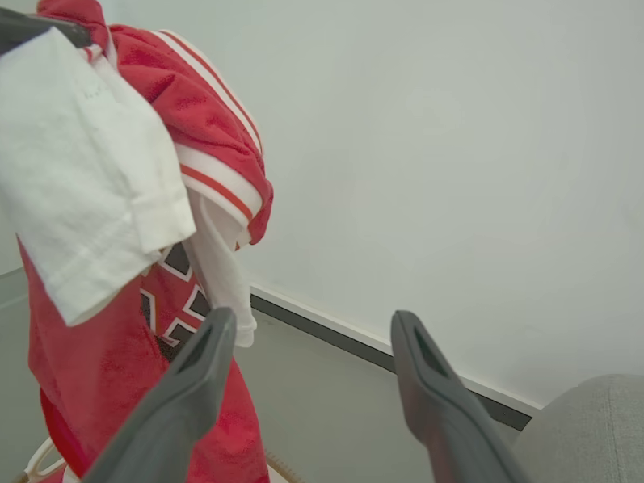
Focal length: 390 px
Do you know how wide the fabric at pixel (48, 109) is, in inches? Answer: 2.3 inches
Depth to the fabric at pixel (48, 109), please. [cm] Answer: 13.1 centimetres
